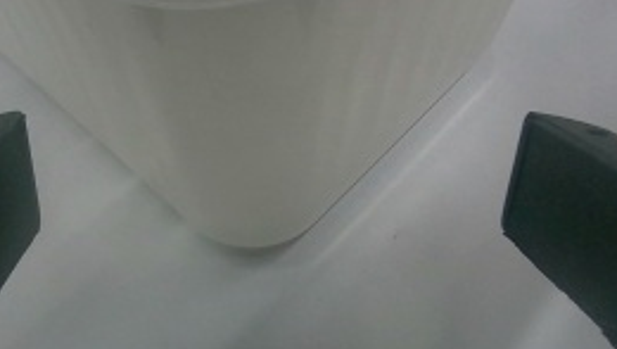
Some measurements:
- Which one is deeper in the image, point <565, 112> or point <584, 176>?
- point <565, 112>
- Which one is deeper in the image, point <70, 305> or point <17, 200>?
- point <70, 305>
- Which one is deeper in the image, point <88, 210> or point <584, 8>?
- point <584, 8>
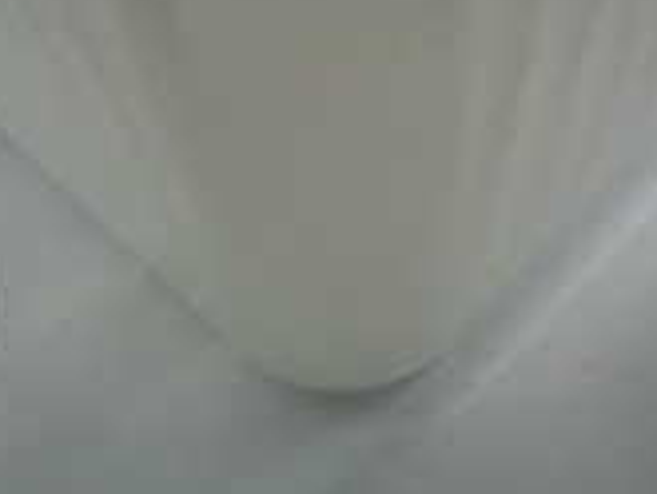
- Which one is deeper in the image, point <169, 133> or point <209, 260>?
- point <209, 260>
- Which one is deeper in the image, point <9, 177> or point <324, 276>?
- point <9, 177>
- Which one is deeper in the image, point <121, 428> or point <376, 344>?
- point <121, 428>
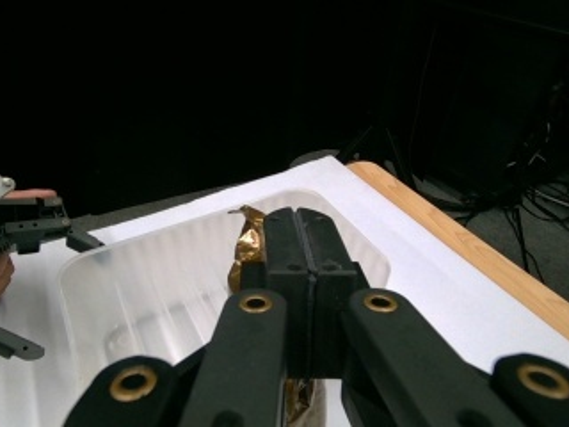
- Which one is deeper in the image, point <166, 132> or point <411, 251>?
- point <166, 132>
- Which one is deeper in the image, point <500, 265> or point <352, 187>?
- point <352, 187>
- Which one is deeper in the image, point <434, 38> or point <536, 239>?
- point <536, 239>
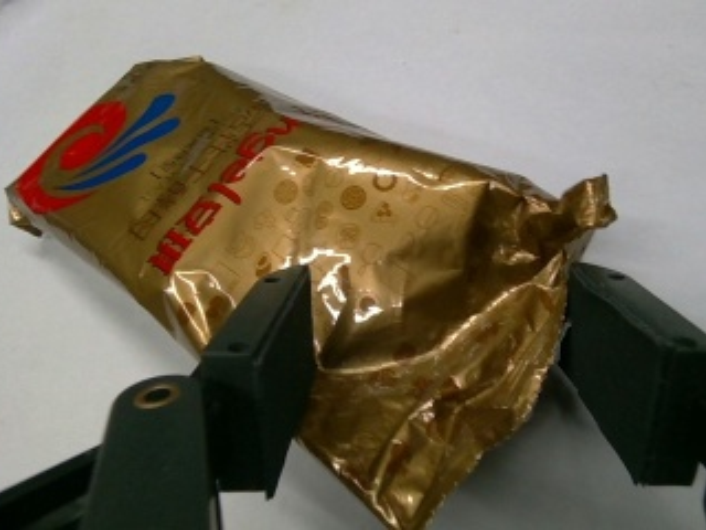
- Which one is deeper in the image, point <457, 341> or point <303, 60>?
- point <303, 60>
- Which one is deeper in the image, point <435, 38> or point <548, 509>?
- point <435, 38>
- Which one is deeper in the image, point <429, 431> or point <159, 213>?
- point <159, 213>
